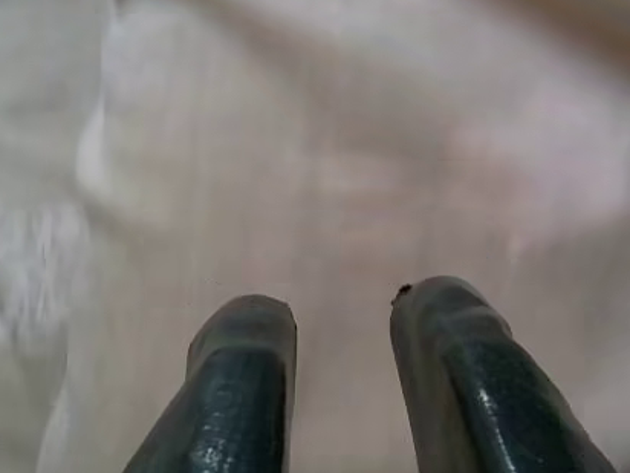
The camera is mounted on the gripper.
<question>I'd like the distance from the camera to point 448,158. (in mm) Number only.</question>
<answer>172</answer>
<question>What depth would a depth sensor at the camera report for point 286,58 (mm)? Number only.</question>
<answer>187</answer>
<question>Say the depth of point 451,187. (in mm) Number only.</question>
<answer>171</answer>
<question>Depth reading at point 341,98 (mm)? Number only.</question>
<answer>179</answer>
<question>From this vantage point, how far off is point 390,115 (mm)? Number only.</question>
<answer>176</answer>
<question>Is point 298,149 less than 300 mm from the camera? True or false?</question>
<answer>true</answer>
<question>What's the distance between point 341,98 and point 390,115 (mm)? Number only.</question>
<answer>15</answer>
<question>Find the depth of point 194,117. (in mm) Number only.</question>
<answer>188</answer>
